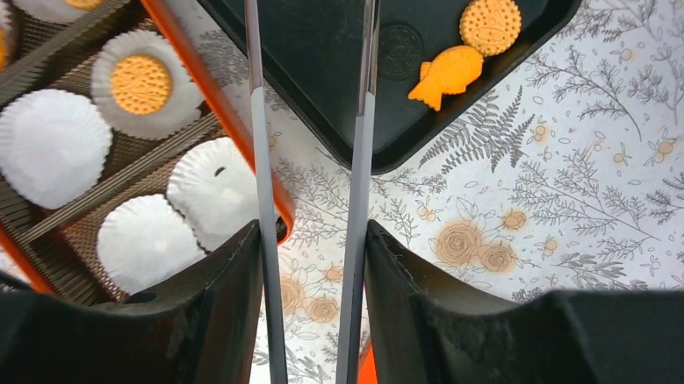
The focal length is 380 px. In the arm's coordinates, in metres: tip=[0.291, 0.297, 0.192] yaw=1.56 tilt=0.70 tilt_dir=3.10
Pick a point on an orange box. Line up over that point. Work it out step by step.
Orange box: at (203, 89)
Where the gripper would land: (312, 165)
Offset right in the image ≈ -0.075 m
Offset up in the image ≈ 0.063 m
Image right, in the arm's axes = (cos(yaw), sin(yaw)) = (cos(1.56), sin(1.56)) = (0.011, 1.000)
Image up, in the arm's axes = (-sin(yaw), cos(yaw)) = (-1.000, 0.011)
Move = offset right × image right + offset up × image up = -0.075 × (0.011, 1.000) + 0.063 × (-1.000, 0.011) = (-0.064, -0.074) m
New position = tip + move = (0.291, 0.297) + (-0.064, -0.074) = (0.227, 0.223) m
Distance to move = √((-0.064)² + (-0.074)²) = 0.098 m
Already lined up (within 0.02 m)? 0.098 ≥ 0.02, so no
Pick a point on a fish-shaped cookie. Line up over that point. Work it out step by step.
Fish-shaped cookie: at (444, 74)
Where the gripper would land: (312, 165)
Offset right in the image ≈ 0.108 m
Offset up in the image ≈ 0.076 m
Image right, in the arm's axes = (cos(yaw), sin(yaw)) = (cos(1.56), sin(1.56)) = (0.011, 1.000)
Image up, in the arm's axes = (-sin(yaw), cos(yaw)) = (-1.000, 0.011)
Move = offset right × image right + offset up × image up = 0.108 × (0.011, 1.000) + 0.076 × (-1.000, 0.011) = (-0.075, 0.109) m
New position = tip + move = (0.291, 0.297) + (-0.075, 0.109) = (0.216, 0.406) m
Distance to move = √((-0.075)² + 0.109²) = 0.132 m
Already lined up (within 0.02 m)? 0.132 ≥ 0.02, so no
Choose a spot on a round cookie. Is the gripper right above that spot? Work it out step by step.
Round cookie: at (490, 24)
Where the gripper would land: (312, 165)
Offset right in the image ≈ 0.146 m
Offset up in the image ≈ 0.116 m
Image right, in the arm's axes = (cos(yaw), sin(yaw)) = (cos(1.56), sin(1.56)) = (0.011, 1.000)
Image up, in the arm's axes = (-sin(yaw), cos(yaw)) = (-1.000, 0.011)
Move = offset right × image right + offset up × image up = 0.146 × (0.011, 1.000) + 0.116 × (-1.000, 0.011) = (-0.114, 0.147) m
New position = tip + move = (0.291, 0.297) + (-0.114, 0.147) = (0.177, 0.444) m
Distance to move = √((-0.114)² + 0.147²) = 0.186 m
Lined up (within 0.02 m)? 0.186 ≥ 0.02, so no
